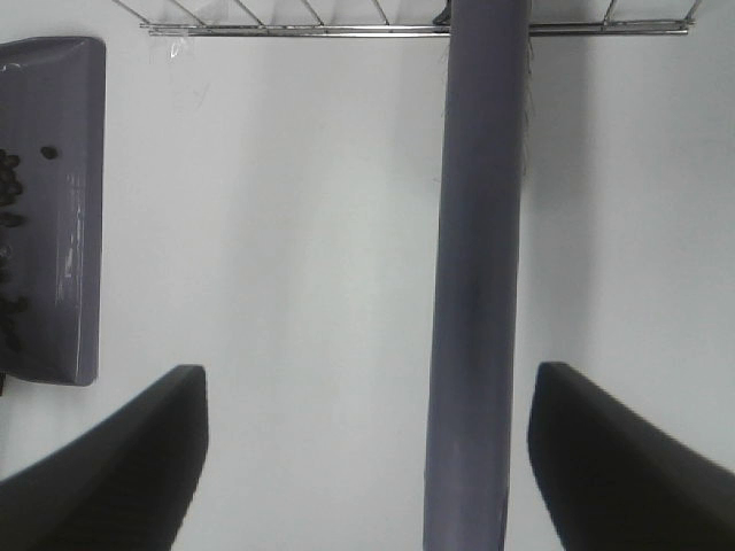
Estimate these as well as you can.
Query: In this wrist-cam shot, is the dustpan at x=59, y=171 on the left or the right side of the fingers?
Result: left
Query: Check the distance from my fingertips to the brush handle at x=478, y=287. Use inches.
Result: 3.2 in
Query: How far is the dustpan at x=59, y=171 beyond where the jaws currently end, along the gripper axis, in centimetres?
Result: 27.4 cm
